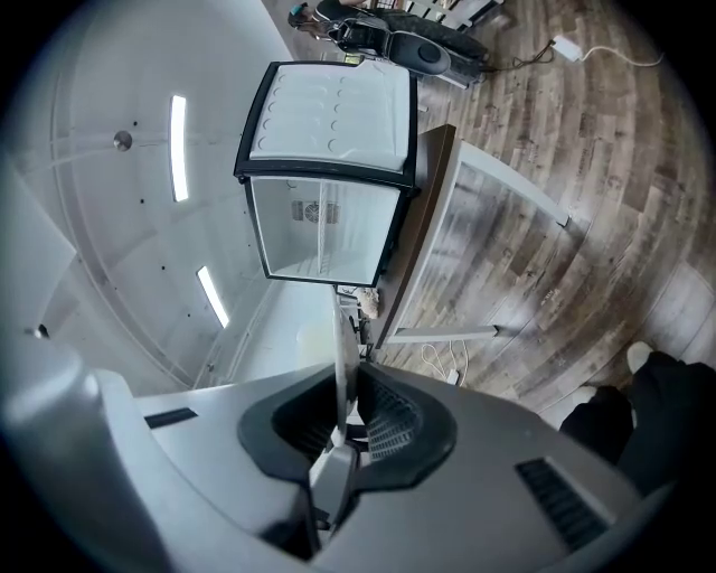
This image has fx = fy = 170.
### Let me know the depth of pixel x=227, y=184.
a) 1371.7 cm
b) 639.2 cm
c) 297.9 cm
c) 297.9 cm

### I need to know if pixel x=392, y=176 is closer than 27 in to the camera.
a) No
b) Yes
b) Yes

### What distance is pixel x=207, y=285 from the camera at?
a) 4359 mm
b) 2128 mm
b) 2128 mm

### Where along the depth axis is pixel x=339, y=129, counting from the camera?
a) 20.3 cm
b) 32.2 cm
b) 32.2 cm

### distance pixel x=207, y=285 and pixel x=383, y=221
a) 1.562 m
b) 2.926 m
b) 2.926 m

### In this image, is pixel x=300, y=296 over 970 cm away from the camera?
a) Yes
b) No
b) No

